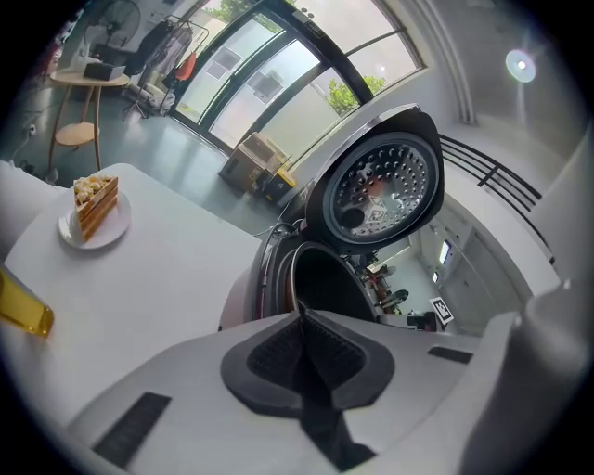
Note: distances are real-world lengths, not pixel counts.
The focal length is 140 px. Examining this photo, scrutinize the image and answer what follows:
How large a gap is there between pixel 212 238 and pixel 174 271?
128 mm

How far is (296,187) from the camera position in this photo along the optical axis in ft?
8.47

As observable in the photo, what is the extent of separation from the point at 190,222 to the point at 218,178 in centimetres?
185.0

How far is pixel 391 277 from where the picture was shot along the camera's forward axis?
5778 mm

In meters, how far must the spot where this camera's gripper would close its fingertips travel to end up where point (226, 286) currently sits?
0.25

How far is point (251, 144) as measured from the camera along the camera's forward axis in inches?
71.61

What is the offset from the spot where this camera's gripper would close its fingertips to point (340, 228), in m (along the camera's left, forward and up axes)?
(-0.068, 0.150, 0.077)

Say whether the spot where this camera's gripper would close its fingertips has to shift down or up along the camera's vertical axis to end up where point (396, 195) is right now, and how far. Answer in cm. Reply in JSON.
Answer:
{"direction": "up", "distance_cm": 13.8}

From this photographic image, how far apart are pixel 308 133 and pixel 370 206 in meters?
2.73

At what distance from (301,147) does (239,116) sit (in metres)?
1.23

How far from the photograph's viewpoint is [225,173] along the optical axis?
5.669 feet

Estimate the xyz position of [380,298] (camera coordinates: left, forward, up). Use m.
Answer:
(-3.546, 5.423, -2.521)

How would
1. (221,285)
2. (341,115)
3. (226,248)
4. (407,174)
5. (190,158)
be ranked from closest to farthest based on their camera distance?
(407,174) < (221,285) < (226,248) < (190,158) < (341,115)

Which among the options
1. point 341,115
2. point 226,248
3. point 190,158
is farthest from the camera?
point 341,115

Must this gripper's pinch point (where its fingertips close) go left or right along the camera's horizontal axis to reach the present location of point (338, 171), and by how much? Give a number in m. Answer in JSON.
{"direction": "right", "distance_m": 0.043}

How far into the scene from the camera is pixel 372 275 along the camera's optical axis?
520.2 cm

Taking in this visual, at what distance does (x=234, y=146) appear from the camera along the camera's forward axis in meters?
2.16

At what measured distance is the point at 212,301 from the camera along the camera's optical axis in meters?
0.24

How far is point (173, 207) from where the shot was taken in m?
0.27

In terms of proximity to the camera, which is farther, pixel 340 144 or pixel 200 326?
pixel 340 144

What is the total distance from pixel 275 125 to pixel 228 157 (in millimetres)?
1005

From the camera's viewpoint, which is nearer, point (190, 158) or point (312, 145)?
point (190, 158)

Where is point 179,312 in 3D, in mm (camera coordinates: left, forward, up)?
(205, 180, -121)

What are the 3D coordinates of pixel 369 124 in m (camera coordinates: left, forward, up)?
(-0.084, 0.131, 0.141)

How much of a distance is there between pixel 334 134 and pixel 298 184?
1.12 m

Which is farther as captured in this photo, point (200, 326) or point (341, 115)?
point (341, 115)

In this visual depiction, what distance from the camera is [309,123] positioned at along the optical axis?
207.0cm
